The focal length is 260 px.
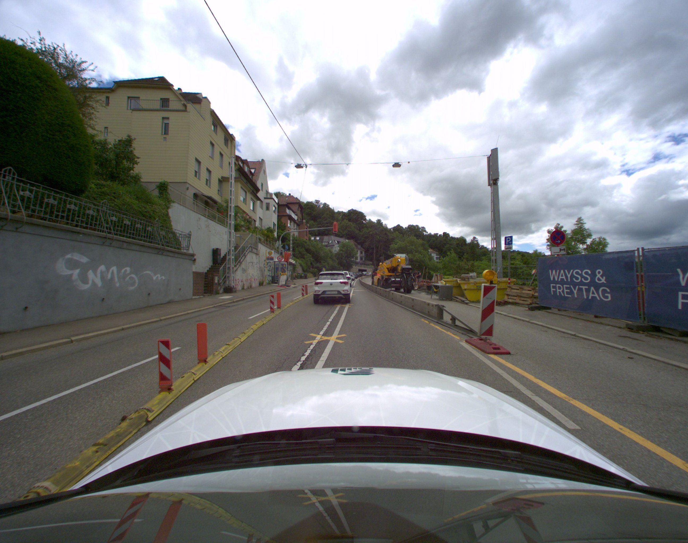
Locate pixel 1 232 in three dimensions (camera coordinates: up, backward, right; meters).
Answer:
(0.91, -6.24, -8.42)

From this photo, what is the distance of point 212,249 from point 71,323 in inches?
476

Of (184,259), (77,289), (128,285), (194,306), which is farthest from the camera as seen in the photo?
(184,259)

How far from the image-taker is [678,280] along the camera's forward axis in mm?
5505

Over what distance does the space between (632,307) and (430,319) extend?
4894mm

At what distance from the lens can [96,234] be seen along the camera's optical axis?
838 cm

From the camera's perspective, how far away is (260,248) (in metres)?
25.4

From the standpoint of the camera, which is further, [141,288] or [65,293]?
[141,288]

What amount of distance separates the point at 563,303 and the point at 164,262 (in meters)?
15.9

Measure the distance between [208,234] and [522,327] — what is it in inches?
763

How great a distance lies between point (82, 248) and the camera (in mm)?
8074

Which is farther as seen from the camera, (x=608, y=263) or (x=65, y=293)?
(x=65, y=293)

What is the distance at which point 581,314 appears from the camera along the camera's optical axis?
8.21m

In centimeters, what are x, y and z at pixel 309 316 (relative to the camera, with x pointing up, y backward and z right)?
(-157, -878, -133)

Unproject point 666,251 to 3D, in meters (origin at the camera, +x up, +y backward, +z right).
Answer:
(0.41, -5.70, 7.04)

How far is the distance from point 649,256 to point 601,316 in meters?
2.54

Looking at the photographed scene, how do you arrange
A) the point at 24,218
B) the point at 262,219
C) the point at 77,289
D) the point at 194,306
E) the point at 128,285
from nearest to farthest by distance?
the point at 24,218, the point at 77,289, the point at 128,285, the point at 194,306, the point at 262,219

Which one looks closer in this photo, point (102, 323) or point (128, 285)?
point (102, 323)

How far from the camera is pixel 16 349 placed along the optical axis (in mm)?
5237

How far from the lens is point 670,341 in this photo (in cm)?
539

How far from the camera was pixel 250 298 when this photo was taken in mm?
15689

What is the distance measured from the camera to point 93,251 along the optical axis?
841 cm

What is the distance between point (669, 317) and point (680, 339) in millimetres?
530
